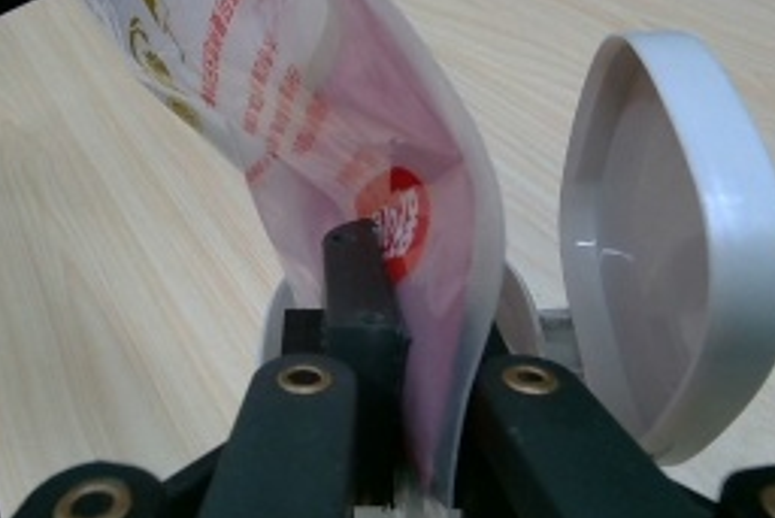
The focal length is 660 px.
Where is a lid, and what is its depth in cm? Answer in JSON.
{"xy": [670, 240], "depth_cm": 12.4}
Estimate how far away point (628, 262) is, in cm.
14.6
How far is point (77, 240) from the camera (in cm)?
36.5
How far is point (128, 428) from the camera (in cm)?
28.6
